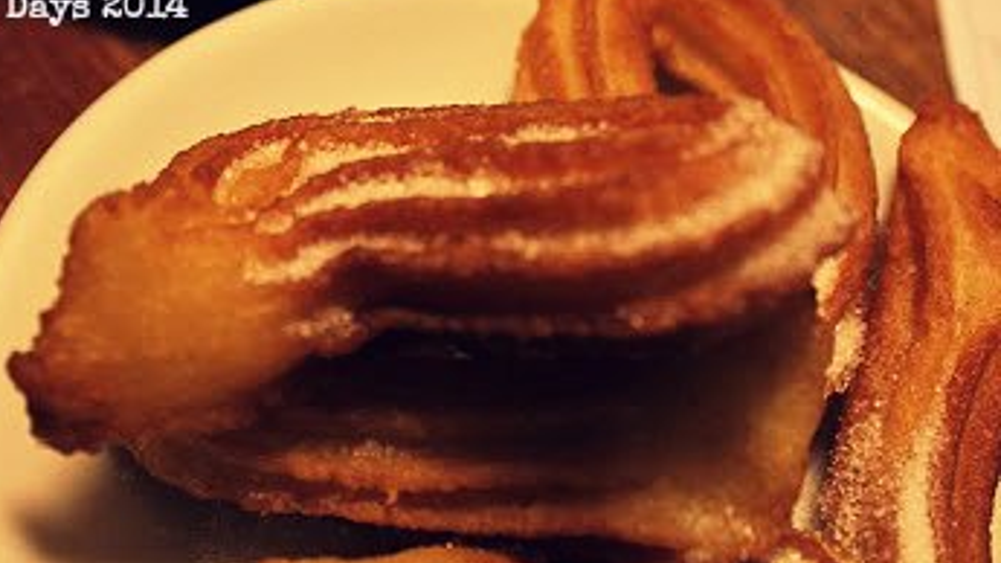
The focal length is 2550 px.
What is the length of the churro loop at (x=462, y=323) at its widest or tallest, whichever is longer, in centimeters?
10.5 centimeters
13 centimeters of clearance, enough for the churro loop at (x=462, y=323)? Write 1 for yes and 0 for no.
1
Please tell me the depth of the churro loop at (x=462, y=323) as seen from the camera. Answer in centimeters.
34.7 centimeters
